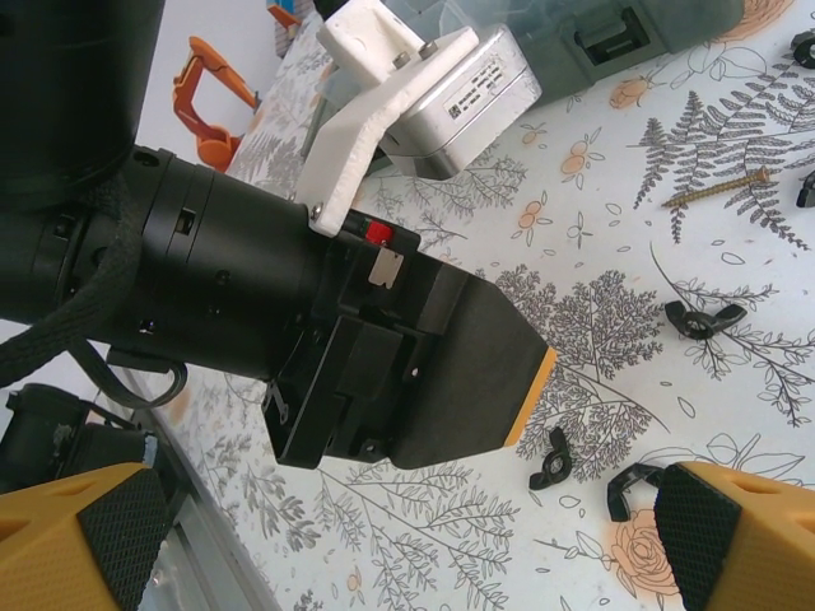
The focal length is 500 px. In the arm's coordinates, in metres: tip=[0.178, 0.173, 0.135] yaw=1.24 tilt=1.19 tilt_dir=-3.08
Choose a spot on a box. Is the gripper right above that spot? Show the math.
Box: pixel (611, 32)
Spot straight below the gripper: (662, 548)
Gap right in the picture ≈ 0.048 m, after correcting for the viewing angle (in raw pixels, the point is left of the landing spot)
Gap up in the picture ≈ 0.210 m
Picture right, in the arm's axes = (cos(yaw), sin(yaw)) = (cos(1.24), sin(1.24)) = (0.325, 0.946)
Picture up, in the arm's axes = (-sin(yaw), cos(yaw)) = (-0.946, 0.325)
Move = gap right × picture right + gap up × picture up = 0.048 × (0.325, 0.946) + 0.210 × (-0.946, 0.325) = (-0.183, 0.114) m
New position = tip + move = (0.178, 0.173) + (-0.183, 0.114) = (-0.005, 0.287) m
Length of the move = √((-0.183)² + 0.114²) = 0.216 m
Lined up (within 0.02 m)? 0.216 ≥ 0.02, so no
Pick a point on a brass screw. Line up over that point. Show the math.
Brass screw: pixel (718, 187)
Spot straight below the gripper: (662, 548)
Gap right in the picture ≈ 0.058 m
Gap up in the picture ≈ 0.126 m
Picture right, in the arm's axes = (cos(yaw), sin(yaw)) = (cos(1.24), sin(1.24)) = (0.325, 0.946)
Picture up, in the arm's axes = (-sin(yaw), cos(yaw)) = (-0.946, 0.325)
Move = gap right × picture right + gap up × picture up = 0.058 × (0.325, 0.946) + 0.126 × (-0.946, 0.325) = (-0.100, 0.096) m
New position = tip + move = (0.178, 0.173) + (-0.100, 0.096) = (0.078, 0.269) m
Length of the move = √((-0.100)² + 0.096²) = 0.139 m
Lined up already (within 0.02 m)? 0.139 ≥ 0.02, so no
